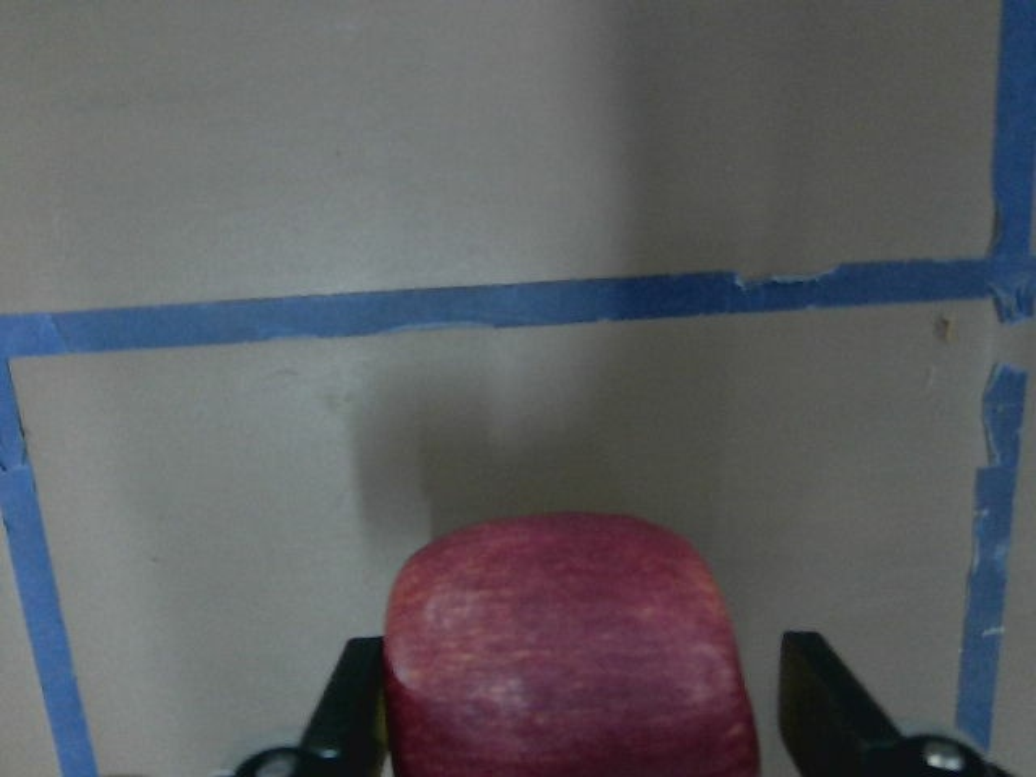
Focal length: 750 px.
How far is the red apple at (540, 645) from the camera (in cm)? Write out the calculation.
Actual size ≈ 6.2 cm
Opposite edges: (384, 645), (734, 645)
Size in the image = 734 − 384 = 350 px
Distance from the camera = focal length × actual size ÷ size in the image = 750 × 6.2 ÷ 350 = 13.3 cm
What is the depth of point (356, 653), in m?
0.141
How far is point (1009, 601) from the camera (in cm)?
19.4
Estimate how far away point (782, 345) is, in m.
0.178
